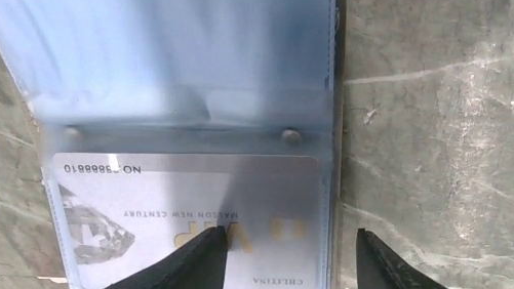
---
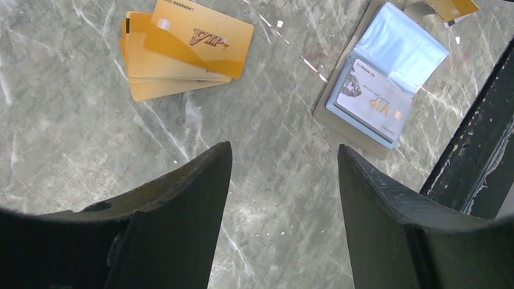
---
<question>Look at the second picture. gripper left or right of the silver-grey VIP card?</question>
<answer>left</answer>
